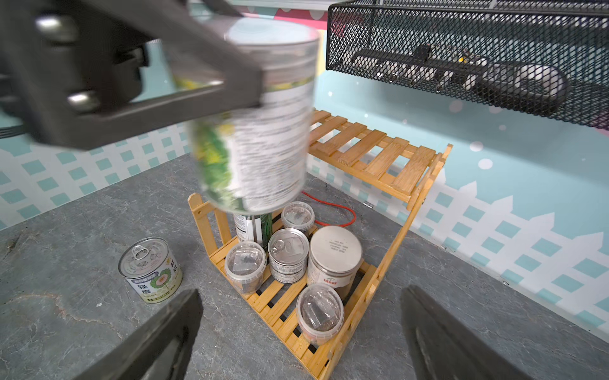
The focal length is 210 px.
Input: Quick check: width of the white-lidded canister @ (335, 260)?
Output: 8 centimeters
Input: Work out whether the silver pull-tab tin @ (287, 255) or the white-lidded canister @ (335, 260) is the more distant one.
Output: The silver pull-tab tin
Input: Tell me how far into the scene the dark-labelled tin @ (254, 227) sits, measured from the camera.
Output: 39 centimeters
